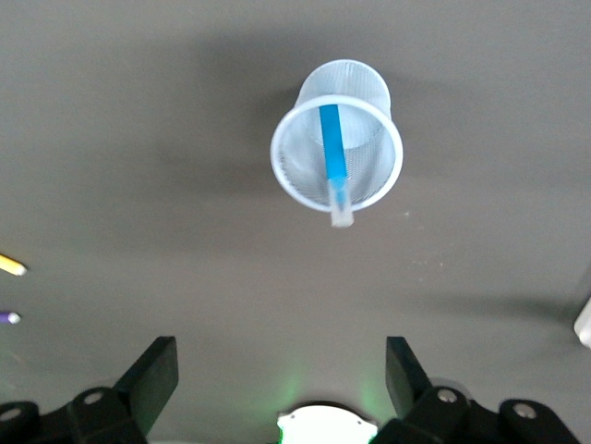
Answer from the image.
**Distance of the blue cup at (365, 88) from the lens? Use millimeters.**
247 mm

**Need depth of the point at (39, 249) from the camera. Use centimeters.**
49.9 cm

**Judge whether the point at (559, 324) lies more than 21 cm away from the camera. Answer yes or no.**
yes

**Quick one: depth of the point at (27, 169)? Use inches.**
16.3 in

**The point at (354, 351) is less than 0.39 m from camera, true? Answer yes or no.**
no

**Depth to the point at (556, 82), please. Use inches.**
11.3 in

